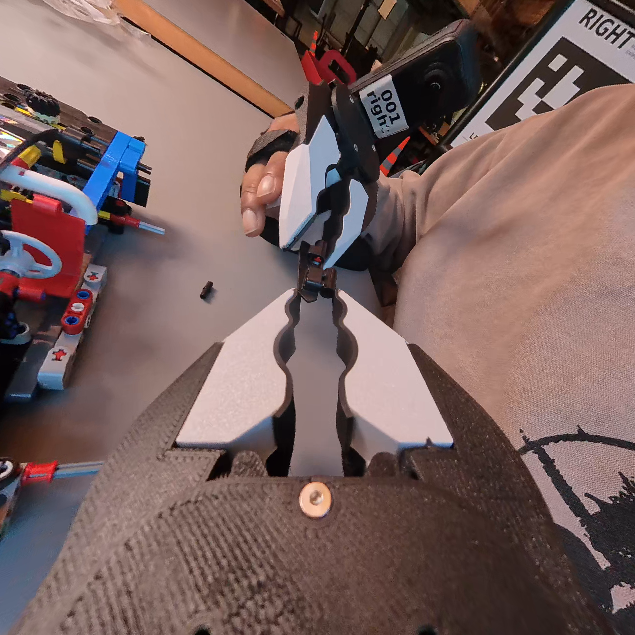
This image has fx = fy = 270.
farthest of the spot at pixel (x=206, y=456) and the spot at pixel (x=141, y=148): the spot at pixel (x=141, y=148)
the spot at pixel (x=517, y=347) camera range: 19 cm
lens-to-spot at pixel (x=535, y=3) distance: 386 cm
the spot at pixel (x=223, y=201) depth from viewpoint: 28 cm
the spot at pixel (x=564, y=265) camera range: 19 cm
